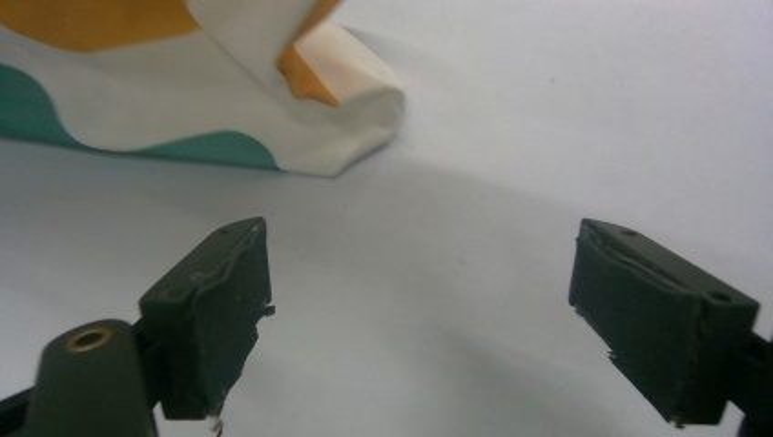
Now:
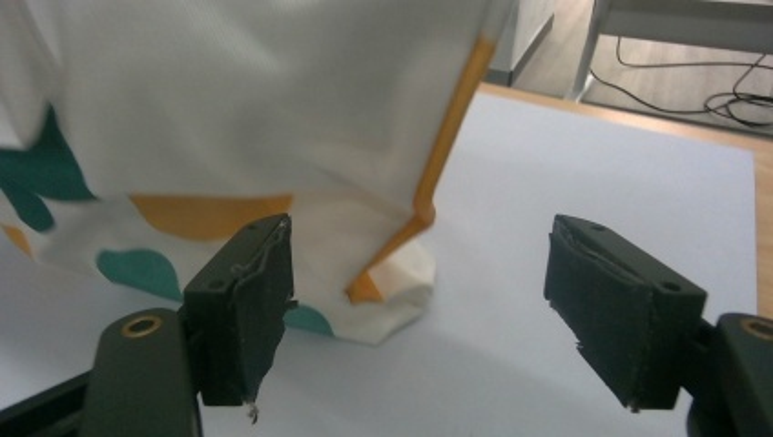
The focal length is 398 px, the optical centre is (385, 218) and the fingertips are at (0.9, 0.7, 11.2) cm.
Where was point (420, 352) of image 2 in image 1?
[391, 183]
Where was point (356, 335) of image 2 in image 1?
[307, 165]
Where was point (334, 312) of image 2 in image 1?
[276, 133]
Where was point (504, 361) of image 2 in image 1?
[496, 183]
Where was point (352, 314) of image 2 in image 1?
[301, 136]
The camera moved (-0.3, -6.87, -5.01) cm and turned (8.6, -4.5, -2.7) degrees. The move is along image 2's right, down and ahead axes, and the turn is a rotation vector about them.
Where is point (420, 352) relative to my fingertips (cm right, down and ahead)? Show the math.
Match in image 1: (391, 183)
Lens distortion: small
Corrected for the turn = (391, 183) rotated by (-8.6, 4.5, 2.7) degrees = (423, 244)
Parallax in y = 244 − 352 = -108 px
Pixels from centre = 244 − 218 = 26 px
Depth = (focal length × move down − pixels from centre × move ahead) ÷ parallax = (398 × (-6.87) − 26 × (-5.01)) ÷ (-108) = (-2734.26 − (-130.26)) ÷ (-108) = -2604 ÷ (-108) = 24.1 cm
Right of the camera = (x − centre x) × depth ÷ focal length = (420 − 385) × 24.1 ÷ 398 = 2.1 cm
Down from the camera = (y − centre y) × depth ÷ focal length = (352 − 218) × 24.1 ÷ 398 = 8.1 cm
Offset = (right, down, depth) − fingertips = (2.1, 8.1, 24.1) − (0.9, 0.7, 11.2) = (1.2, 7.4, 12.9) cm
Between the fingers? no
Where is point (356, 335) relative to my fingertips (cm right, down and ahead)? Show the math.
Match in image 1: (307, 165)
Lens distortion: small
Corrected for the turn = (307, 165) rotated by (-8.6, 4.5, 2.7) degrees = (341, 223)
Parallax in y = 223 − 335 = -112 px
Pixels from centre = 223 − 218 = 5 px
Depth = (focal length × move down − pixels from centre × move ahead) ÷ parallax = (398 × (-6.87) − 5 × (-5.01)) ÷ (-112) = (-2734.26 − (-25.05)) ÷ (-112) = -2709.21 ÷ (-112) = 24.2 cm
Right of the camera = (x − centre x) × depth ÷ focal length = (356 − 385) × 24.2 ÷ 398 = -1.8 cm
Down from the camera = (y − centre y) × depth ÷ focal length = (335 − 218) × 24.2 ÷ 398 = 7.1 cm
Offset = (right, down, depth) − fingertips = (-1.8, 7.1, 24.2) − (0.9, 0.7, 11.2) = (-2.7, 6.4, 13.0) cm
Between the fingers? no
